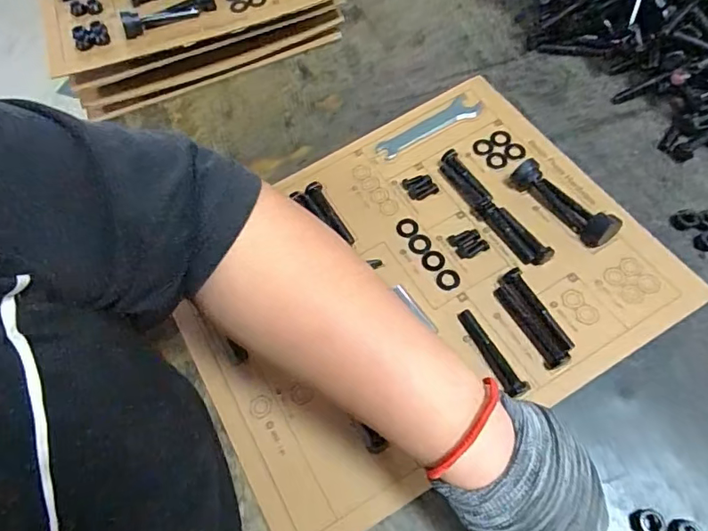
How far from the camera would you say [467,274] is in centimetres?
44.0

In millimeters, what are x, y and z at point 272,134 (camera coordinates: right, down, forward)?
(-85, -137, 535)

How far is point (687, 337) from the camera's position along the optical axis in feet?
1.328

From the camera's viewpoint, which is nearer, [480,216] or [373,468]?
[373,468]

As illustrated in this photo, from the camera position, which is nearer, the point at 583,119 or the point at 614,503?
the point at 614,503

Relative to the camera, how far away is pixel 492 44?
57.8 cm

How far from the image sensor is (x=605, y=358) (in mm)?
399

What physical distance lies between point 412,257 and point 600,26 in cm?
32.2

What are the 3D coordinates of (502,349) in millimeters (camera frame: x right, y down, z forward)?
(116, 66, 407)

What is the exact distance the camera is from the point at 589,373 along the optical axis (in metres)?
0.393

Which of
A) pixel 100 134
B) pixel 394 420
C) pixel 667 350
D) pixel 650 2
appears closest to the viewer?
pixel 100 134

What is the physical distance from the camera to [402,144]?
1.672 ft

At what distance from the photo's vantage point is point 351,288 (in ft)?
0.965

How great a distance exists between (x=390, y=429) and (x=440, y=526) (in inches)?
4.67

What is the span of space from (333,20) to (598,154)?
12.46 inches

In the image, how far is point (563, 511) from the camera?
276 millimetres

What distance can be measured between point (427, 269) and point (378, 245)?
0.049 meters

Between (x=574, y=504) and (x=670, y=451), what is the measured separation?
0.443ft

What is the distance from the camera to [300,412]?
0.398 metres

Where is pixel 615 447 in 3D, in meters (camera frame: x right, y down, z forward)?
(0.184, 0.128, 0.369)

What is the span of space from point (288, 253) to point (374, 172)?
9.22 inches

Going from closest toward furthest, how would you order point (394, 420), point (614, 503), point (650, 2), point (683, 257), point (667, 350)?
1. point (394, 420)
2. point (614, 503)
3. point (667, 350)
4. point (683, 257)
5. point (650, 2)

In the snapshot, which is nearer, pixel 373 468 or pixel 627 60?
pixel 373 468
